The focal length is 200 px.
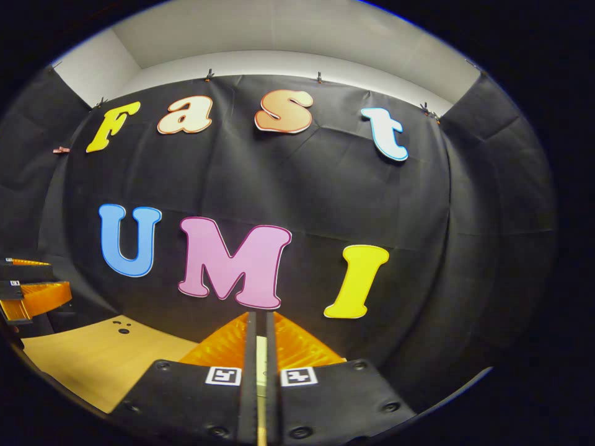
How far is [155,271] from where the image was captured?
548 mm

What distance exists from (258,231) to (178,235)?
10.38 inches

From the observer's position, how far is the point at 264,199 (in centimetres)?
58.5

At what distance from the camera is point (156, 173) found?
53.2 centimetres

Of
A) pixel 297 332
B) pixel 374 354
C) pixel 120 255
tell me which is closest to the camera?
pixel 297 332

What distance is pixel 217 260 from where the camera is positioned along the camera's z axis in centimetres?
56.6

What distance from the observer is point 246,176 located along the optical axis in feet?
1.912

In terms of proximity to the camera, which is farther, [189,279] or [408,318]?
[408,318]

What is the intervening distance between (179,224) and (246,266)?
0.268 meters

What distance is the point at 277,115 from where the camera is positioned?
602 mm

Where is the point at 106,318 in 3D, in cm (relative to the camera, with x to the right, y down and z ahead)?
(-87.5, 52.5, 49.2)

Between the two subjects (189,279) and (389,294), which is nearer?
(189,279)

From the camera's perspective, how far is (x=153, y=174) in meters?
0.529

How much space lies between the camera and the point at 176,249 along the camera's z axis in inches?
21.85

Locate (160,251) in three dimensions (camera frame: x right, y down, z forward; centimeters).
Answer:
(-45.4, 10.9, 54.7)

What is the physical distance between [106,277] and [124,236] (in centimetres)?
26.9

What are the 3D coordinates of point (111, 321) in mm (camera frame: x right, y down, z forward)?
(-838, 529, 493)

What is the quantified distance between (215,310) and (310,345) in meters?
0.626

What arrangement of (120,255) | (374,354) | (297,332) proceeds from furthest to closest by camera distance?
(374,354) > (120,255) > (297,332)

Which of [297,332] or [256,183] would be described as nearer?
[297,332]

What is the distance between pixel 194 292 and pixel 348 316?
53.4 cm

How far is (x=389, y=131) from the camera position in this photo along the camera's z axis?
0.645 m

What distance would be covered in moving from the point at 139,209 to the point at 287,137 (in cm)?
57.5
